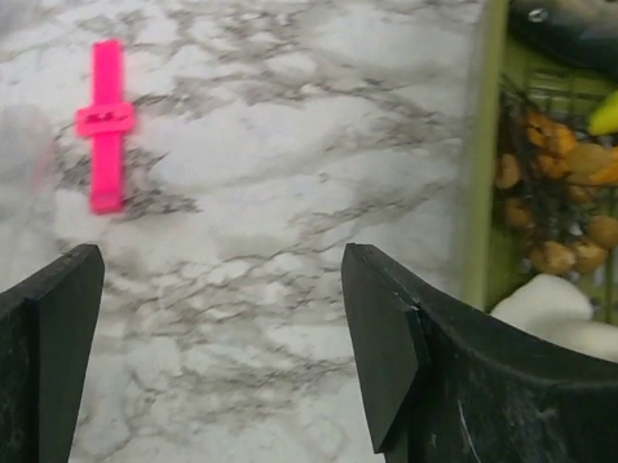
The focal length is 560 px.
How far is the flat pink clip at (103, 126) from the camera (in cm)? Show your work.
Actual size ≈ 5.2 cm
Opposite edges: (75, 126), (135, 126)
Size in pixels = 135 - 75 = 60 px
Distance from the camera = focal length × actual size / size in pixels = 560 × 5.2 / 60 = 48.5 cm
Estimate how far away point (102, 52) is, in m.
0.498
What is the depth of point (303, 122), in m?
0.464
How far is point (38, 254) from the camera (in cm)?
45.6
